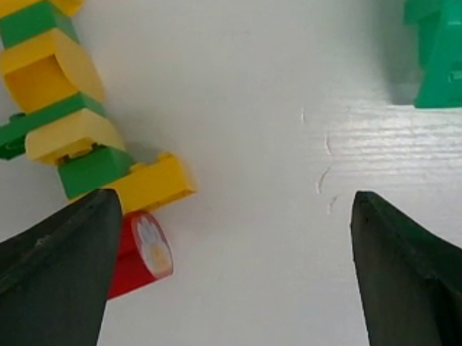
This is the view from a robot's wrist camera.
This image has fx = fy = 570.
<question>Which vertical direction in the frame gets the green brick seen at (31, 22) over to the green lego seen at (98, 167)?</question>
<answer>down</answer>
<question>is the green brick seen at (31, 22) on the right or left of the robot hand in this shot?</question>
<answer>left</answer>
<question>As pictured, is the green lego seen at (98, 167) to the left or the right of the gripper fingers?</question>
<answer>left</answer>
